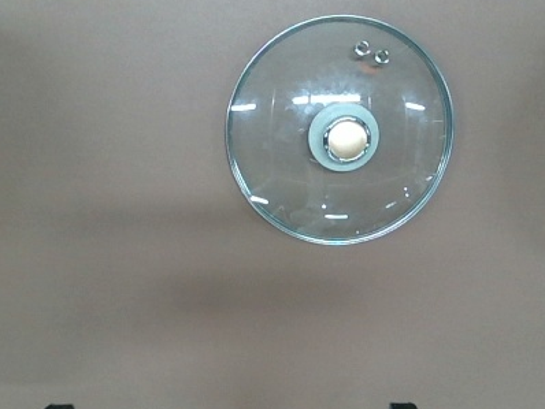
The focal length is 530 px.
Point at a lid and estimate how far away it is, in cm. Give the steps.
Pixel: (341, 130)
Edges: (339, 17), (339, 244)
Apparent size = 244 − 17 = 227 px
Physical size ≈ 23.7 cm
Distance from the camera = focal length × physical size / apparent size = 530 × 23.7 / 227 = 55.3 cm
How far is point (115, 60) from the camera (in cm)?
53.6
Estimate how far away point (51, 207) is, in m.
0.573
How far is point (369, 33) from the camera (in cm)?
53.3
